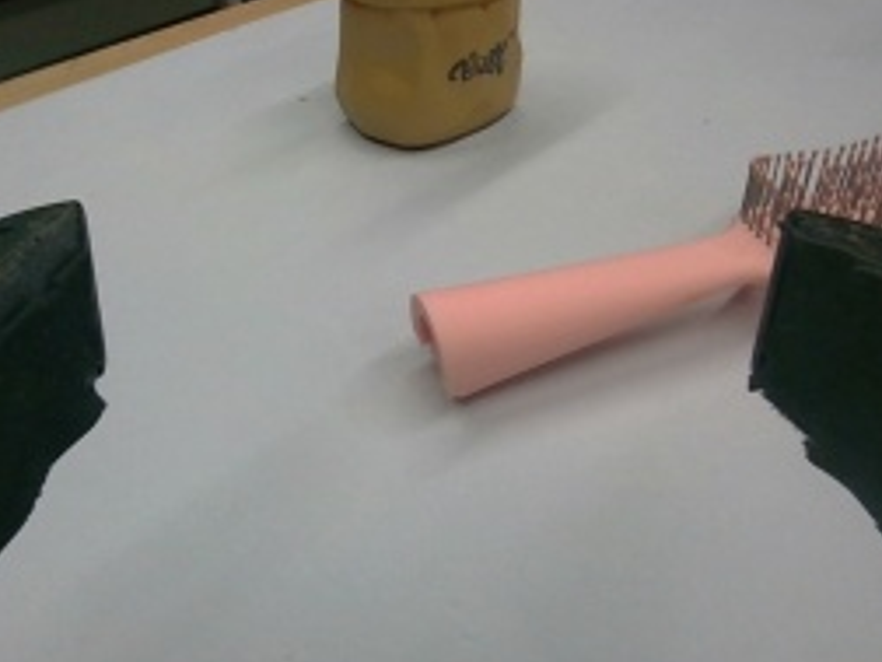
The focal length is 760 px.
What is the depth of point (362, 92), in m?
0.324
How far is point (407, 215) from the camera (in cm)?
28.9
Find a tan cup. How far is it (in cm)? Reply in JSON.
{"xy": [428, 26], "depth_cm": 29.9}
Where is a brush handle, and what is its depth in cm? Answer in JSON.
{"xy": [505, 323], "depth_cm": 20.1}
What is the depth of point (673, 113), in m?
0.343
